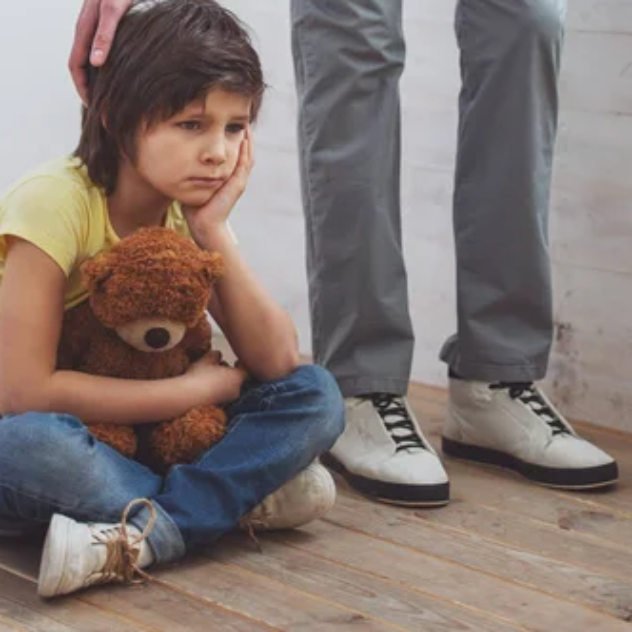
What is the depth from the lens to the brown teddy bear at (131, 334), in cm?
285.8
